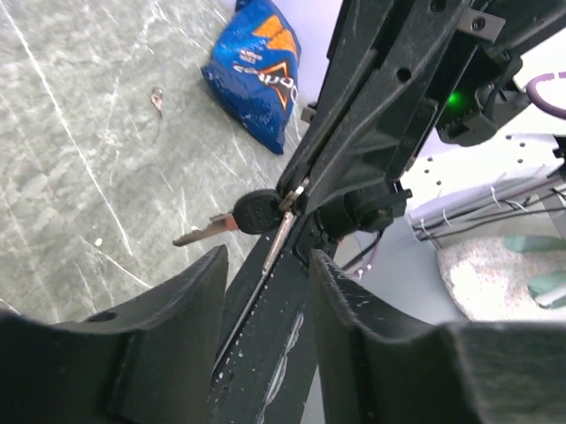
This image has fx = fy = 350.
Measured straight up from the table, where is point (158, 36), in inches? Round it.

Roughly 0 in.

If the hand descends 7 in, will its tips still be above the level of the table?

Yep.

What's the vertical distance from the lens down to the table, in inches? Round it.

Roughly 13 in.

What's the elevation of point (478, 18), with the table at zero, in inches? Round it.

Roughly 13 in.

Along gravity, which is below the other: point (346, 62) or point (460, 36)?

Point (346, 62).

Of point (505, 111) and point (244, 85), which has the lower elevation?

Point (244, 85).

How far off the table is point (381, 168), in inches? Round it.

Roughly 10 in.

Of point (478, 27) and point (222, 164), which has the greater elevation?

Point (478, 27).

